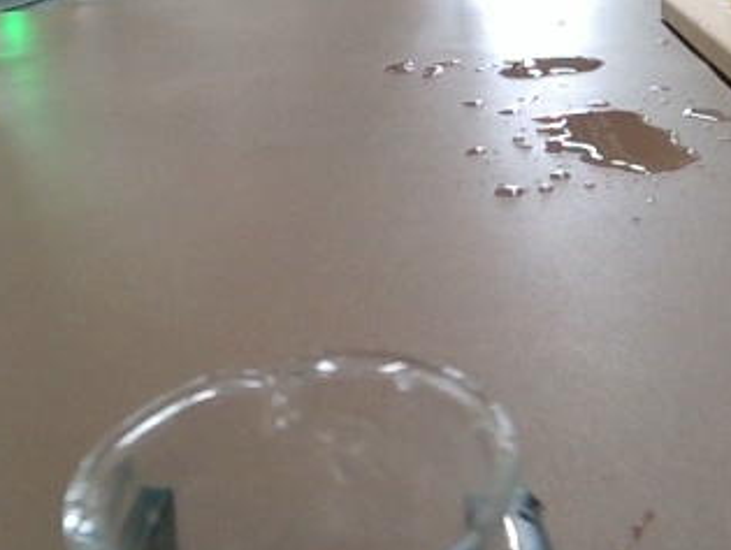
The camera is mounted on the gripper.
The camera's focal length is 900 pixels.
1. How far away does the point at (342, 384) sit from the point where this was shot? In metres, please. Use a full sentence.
In camera coordinates, the point at (342, 384) has a depth of 0.127 m.
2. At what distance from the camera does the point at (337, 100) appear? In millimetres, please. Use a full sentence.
The depth of the point at (337, 100) is 494 mm.
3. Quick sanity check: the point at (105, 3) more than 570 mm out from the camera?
yes
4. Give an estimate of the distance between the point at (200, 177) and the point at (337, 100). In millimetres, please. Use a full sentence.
The Euclidean distance from the point at (200, 177) to the point at (337, 100) measures 129 mm.
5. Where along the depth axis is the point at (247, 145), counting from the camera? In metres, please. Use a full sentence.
From the viewpoint of this photo, the point at (247, 145) is 0.430 m away.
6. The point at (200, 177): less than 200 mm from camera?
no
